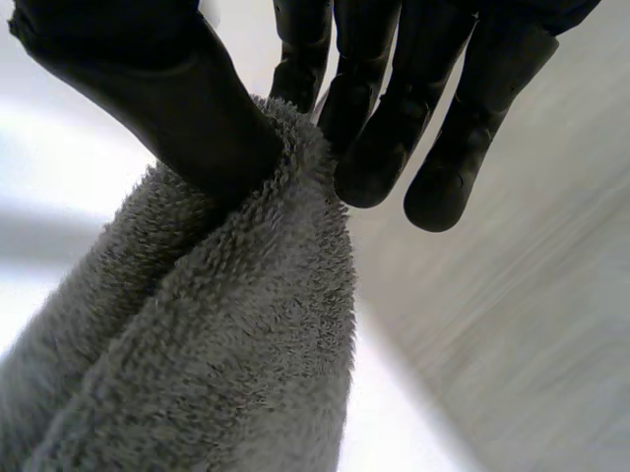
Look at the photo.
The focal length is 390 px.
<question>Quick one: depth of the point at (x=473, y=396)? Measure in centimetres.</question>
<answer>~59.2 cm</answer>
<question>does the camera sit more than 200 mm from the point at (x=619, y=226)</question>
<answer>yes</answer>
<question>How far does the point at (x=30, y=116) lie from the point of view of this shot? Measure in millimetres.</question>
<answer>~601 mm</answer>
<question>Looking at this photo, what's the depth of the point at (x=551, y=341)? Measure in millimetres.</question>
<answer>~538 mm</answer>
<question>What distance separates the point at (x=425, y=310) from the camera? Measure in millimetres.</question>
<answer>~666 mm</answer>
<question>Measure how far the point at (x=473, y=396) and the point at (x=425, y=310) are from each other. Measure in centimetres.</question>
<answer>~15.0 cm</answer>
